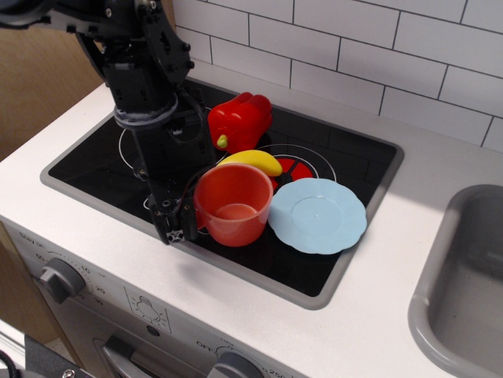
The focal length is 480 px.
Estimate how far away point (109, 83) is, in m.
0.27
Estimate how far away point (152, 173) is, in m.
0.31
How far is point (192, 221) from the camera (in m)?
0.33
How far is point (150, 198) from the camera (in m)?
0.32
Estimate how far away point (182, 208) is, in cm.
31.9
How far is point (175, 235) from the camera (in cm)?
30.3
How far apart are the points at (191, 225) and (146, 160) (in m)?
0.07
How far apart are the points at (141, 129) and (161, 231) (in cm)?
8.1
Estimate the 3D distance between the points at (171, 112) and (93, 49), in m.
0.06
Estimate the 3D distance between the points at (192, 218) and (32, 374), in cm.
13.1
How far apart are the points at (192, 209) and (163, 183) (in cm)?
2.9
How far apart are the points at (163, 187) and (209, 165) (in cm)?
3.4
